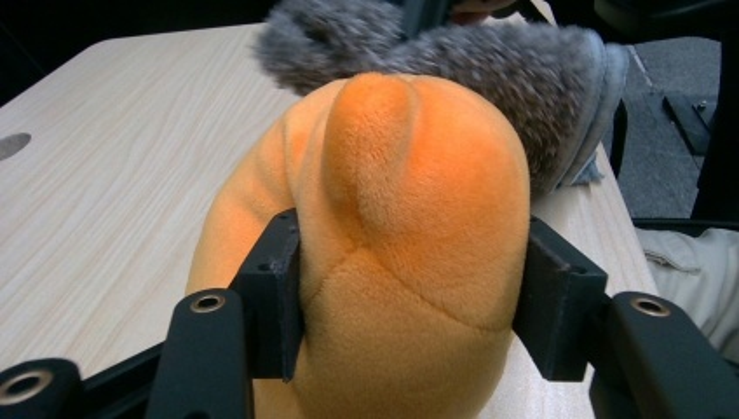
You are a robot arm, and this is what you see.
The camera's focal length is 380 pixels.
So is the orange plush located at column 410, row 245 further from the camera than 4.2cm, would you say? Answer: Yes
Report the depth value at the spot at pixel column 389, row 126. (Unit: cm) Answer: 7.6cm
Tell me the distance from the camera to the spot at pixel column 107, row 185. (Unit: cm) Answer: 29.5cm
closer one? the spot at pixel column 675, row 133 / the spot at pixel column 14, row 173 Answer: The spot at pixel column 14, row 173
Which sits closer to the camera, the spot at pixel column 293, row 308 or the spot at pixel column 382, row 32, in this frame? Answer: The spot at pixel column 293, row 308
